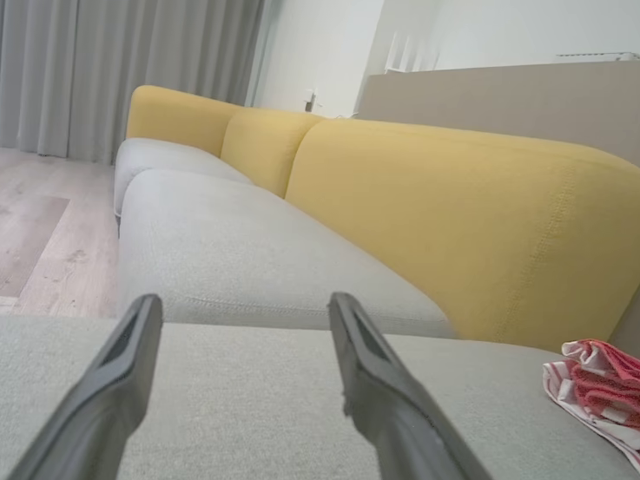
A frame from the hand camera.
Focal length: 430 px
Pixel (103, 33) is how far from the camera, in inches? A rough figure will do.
117 inches
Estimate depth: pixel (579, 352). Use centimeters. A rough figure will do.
46 centimeters
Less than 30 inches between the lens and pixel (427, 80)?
No
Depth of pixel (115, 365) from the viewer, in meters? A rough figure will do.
0.08 meters
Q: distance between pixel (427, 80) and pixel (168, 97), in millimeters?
1652 millimeters
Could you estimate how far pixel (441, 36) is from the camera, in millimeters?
1952 millimeters
